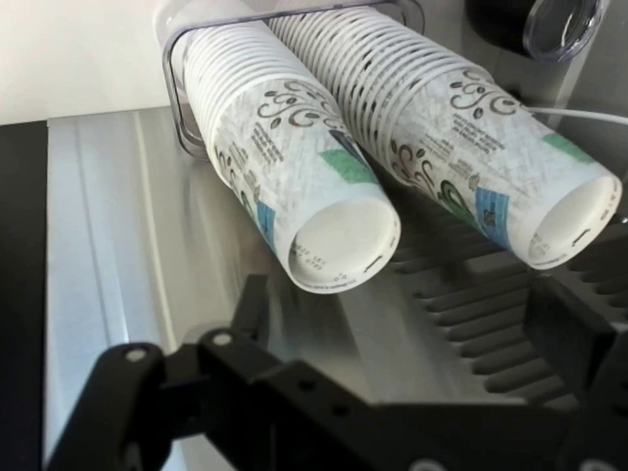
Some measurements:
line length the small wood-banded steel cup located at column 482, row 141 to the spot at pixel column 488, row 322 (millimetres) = Can't see any small wood-banded steel cup
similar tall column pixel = column 485, row 150
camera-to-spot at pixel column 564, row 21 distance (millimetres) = 463
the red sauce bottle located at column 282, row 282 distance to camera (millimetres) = Not in this picture
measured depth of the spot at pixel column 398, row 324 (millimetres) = 285
